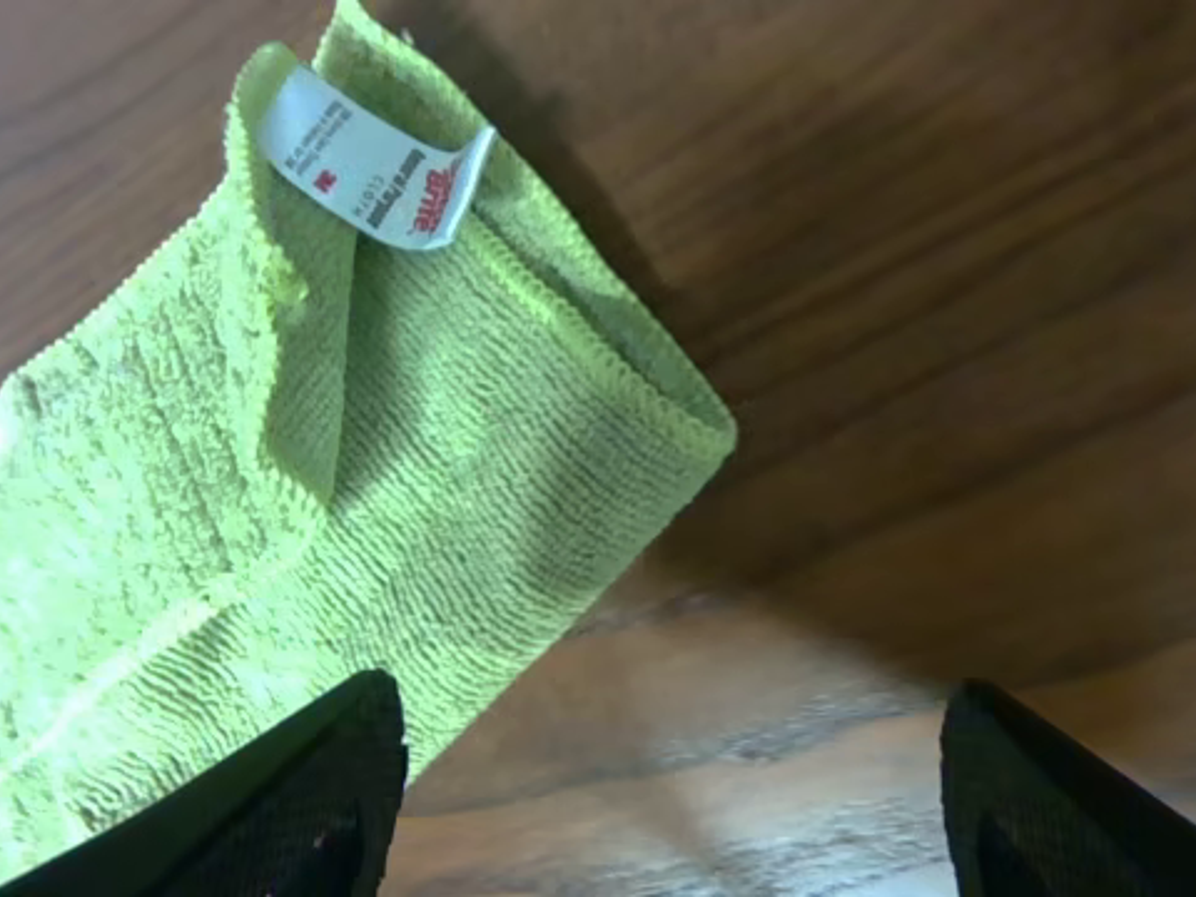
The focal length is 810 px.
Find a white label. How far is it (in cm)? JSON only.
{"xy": [394, 185], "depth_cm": 12.3}
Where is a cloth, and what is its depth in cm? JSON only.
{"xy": [352, 447], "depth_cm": 14.0}
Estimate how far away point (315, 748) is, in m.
0.073
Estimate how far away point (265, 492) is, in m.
0.137
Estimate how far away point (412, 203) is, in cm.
12.4
